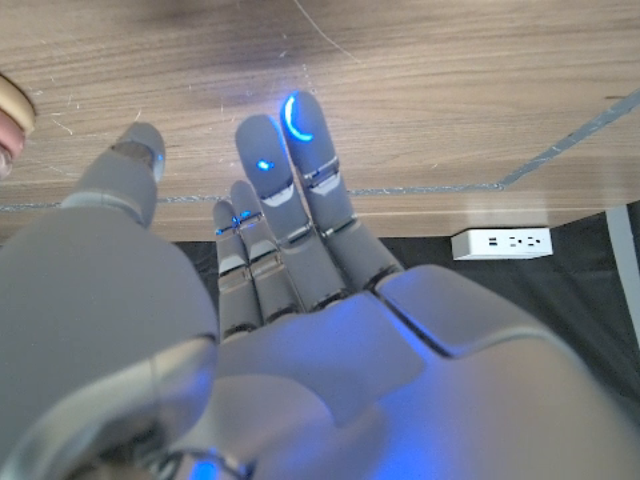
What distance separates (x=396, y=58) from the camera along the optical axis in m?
0.187

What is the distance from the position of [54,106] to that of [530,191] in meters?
0.507

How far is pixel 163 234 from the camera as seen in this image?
55.6 cm

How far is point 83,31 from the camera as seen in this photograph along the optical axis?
0.145 meters

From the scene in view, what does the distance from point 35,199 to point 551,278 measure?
0.861 metres

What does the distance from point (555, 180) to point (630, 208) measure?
0.314 meters

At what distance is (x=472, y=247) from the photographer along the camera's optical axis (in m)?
0.591

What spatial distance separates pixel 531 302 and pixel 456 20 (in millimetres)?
595

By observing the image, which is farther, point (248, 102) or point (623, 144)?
point (623, 144)

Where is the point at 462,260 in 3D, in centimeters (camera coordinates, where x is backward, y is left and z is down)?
(-64.9, -27.8, 3.9)

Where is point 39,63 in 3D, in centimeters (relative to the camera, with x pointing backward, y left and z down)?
(-16.0, 17.0, -9.9)

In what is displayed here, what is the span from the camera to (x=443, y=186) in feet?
1.268

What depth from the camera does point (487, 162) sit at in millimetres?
331

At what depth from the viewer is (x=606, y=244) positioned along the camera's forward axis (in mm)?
598

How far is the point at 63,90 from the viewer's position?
18.2 centimetres

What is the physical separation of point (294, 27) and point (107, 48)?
10.8 centimetres

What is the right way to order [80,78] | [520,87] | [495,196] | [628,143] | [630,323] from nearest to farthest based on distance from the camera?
[80,78] < [520,87] < [628,143] < [495,196] < [630,323]

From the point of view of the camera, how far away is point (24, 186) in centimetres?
31.7

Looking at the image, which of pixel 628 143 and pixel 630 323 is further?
pixel 630 323

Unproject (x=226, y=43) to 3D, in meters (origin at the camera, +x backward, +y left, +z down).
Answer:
(-0.164, 0.054, -0.101)

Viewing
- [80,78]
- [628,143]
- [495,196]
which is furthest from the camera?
[495,196]

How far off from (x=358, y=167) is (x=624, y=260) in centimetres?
53.8

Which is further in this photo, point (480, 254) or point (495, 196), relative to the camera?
point (480, 254)
